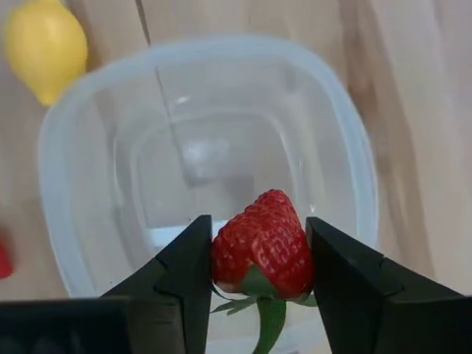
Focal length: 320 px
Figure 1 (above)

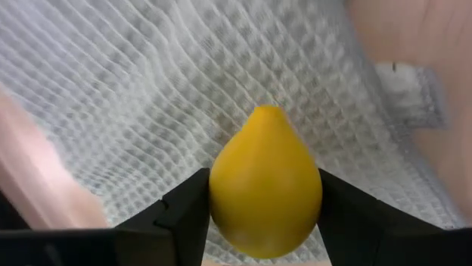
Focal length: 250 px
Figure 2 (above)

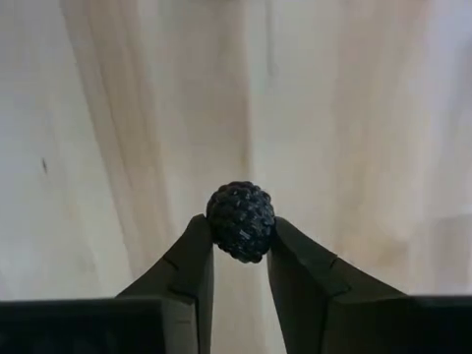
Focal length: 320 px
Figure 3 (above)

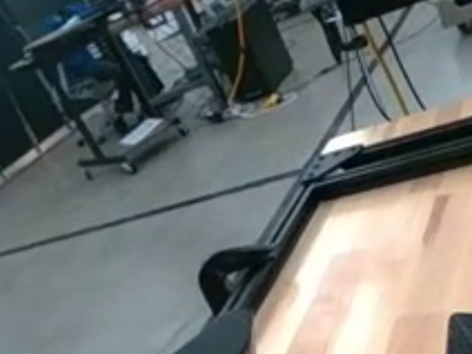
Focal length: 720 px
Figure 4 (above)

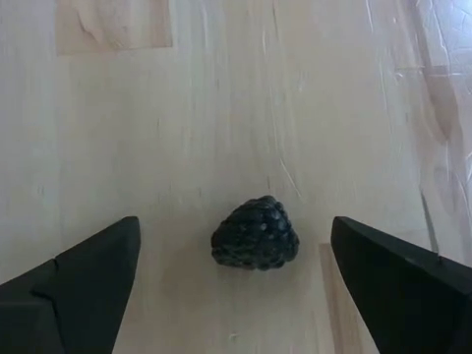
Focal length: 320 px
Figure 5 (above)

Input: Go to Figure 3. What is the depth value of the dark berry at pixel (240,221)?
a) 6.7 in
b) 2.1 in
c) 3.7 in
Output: c
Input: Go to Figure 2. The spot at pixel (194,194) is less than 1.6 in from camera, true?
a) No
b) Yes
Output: a
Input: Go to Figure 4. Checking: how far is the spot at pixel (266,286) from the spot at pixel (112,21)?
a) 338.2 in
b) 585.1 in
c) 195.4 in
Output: c
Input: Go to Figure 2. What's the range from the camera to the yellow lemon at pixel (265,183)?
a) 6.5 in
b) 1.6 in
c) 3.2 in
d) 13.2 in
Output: c
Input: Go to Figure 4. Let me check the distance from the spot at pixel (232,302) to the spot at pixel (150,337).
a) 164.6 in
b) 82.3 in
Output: b
